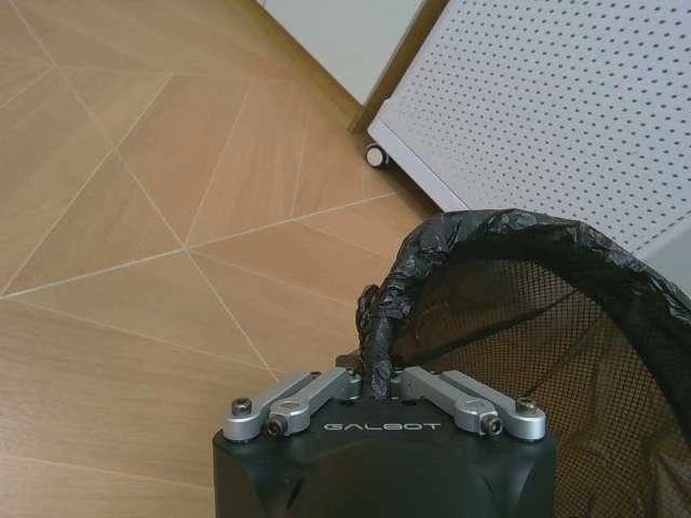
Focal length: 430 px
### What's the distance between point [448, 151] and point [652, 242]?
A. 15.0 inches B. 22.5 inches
A. 15.0 inches

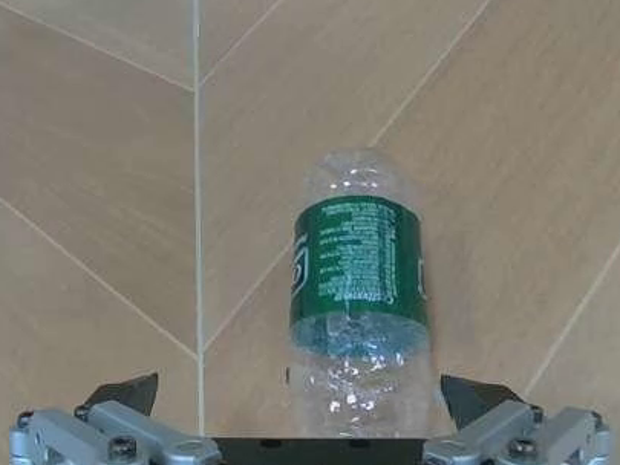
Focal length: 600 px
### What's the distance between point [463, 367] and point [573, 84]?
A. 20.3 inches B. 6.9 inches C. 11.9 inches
B. 6.9 inches

